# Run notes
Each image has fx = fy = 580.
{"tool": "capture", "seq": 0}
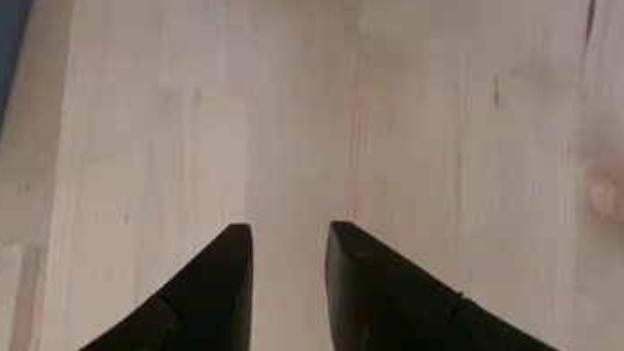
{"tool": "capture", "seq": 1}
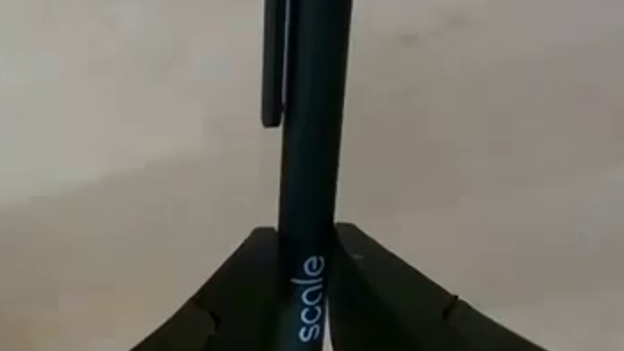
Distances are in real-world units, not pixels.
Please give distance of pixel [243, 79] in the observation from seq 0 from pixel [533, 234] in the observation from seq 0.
~0.144 m
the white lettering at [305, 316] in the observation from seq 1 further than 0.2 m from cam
Nope
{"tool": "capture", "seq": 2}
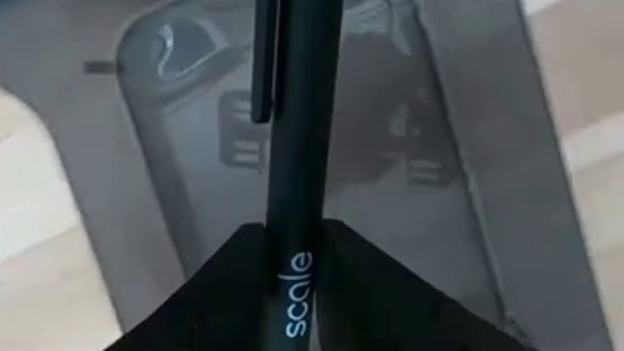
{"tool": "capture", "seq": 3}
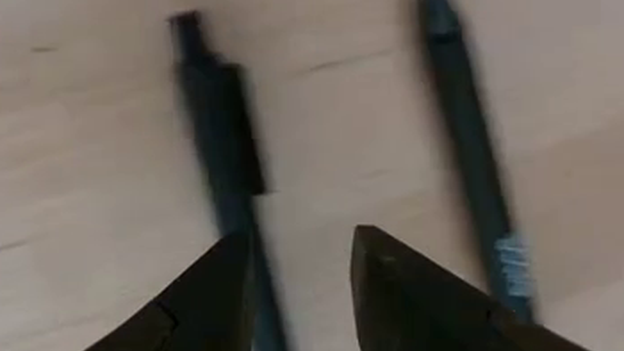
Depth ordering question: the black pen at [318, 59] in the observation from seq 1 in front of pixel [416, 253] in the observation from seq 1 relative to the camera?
Yep
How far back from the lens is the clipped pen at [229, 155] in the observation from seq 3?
~0.121 m
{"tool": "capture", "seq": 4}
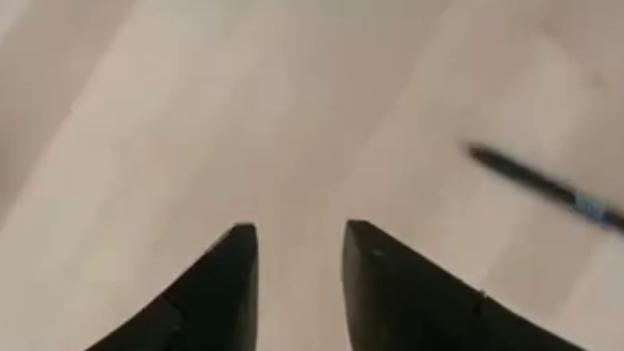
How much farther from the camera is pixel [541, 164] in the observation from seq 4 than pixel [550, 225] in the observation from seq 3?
0.175 m
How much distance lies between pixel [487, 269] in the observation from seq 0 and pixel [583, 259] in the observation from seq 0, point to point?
~0.039 m
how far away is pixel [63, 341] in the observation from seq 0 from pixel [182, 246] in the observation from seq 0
~0.074 m
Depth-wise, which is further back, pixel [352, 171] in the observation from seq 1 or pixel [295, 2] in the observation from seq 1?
Pixel [352, 171] in the observation from seq 1
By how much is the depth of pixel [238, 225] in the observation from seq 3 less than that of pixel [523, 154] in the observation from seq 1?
0.106 m
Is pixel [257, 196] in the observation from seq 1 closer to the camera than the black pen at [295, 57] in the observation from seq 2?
Nope
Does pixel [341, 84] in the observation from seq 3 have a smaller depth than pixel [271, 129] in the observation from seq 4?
Yep
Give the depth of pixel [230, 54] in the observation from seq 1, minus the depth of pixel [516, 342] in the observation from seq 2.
0.167 m
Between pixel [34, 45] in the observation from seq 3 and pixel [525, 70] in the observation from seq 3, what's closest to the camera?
Pixel [34, 45] in the observation from seq 3
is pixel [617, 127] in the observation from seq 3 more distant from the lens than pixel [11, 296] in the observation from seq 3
Yep
